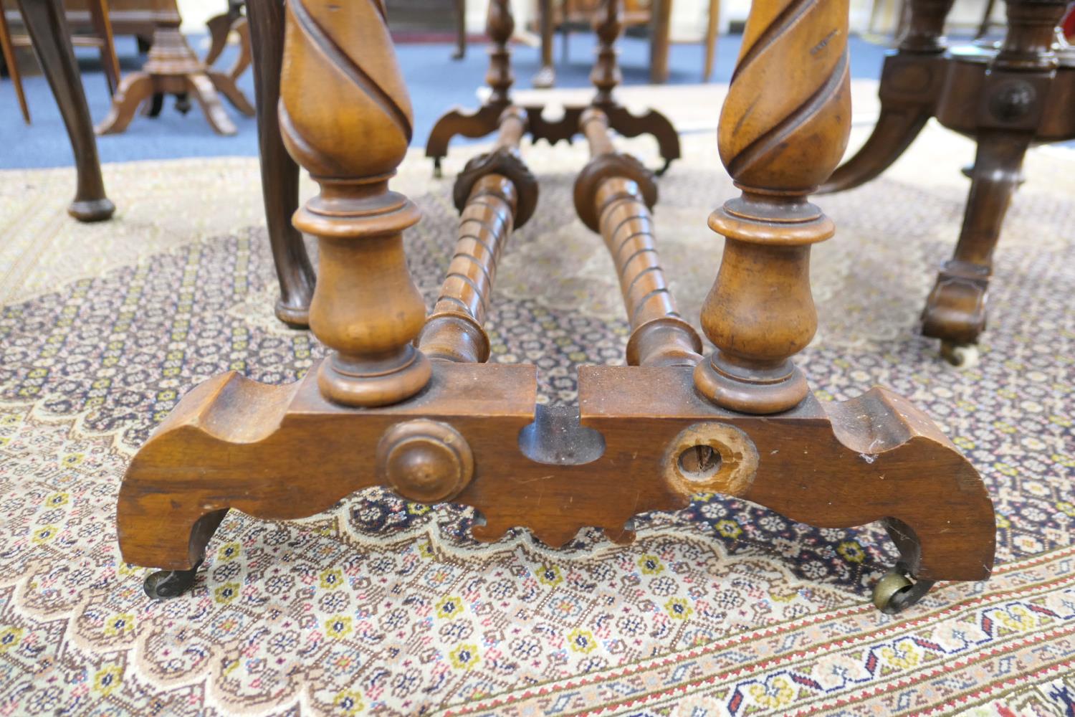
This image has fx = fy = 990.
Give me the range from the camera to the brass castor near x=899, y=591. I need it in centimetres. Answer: 56.3 centimetres, roughly.
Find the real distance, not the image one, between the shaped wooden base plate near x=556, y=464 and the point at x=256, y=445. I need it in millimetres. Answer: roughly 162 millimetres
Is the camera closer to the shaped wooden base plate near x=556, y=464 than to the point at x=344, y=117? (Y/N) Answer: N
